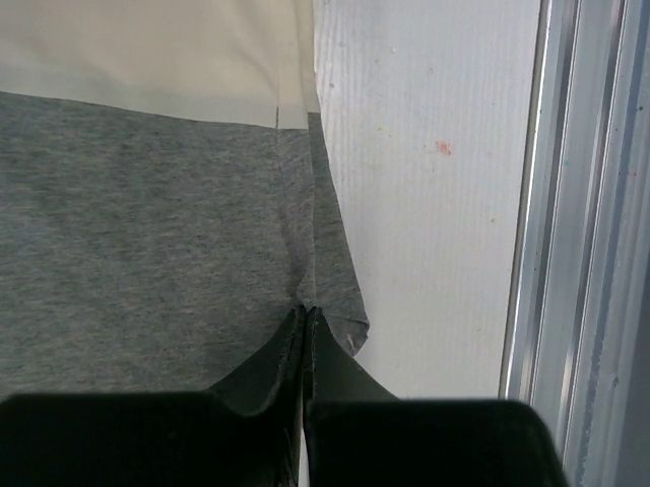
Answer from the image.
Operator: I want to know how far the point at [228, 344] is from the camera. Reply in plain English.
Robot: 17.1cm or so.
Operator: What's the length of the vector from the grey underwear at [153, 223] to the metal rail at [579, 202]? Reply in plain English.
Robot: Around 21.1cm, point to point.
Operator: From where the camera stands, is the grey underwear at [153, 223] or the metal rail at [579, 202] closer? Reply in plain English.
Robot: The grey underwear is in front.
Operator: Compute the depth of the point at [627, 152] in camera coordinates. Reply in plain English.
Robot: Approximately 21.1cm.
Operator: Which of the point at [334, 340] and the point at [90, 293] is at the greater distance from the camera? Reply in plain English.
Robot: The point at [90, 293], it's more distant.
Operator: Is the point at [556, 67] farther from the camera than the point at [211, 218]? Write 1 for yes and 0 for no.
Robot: 1
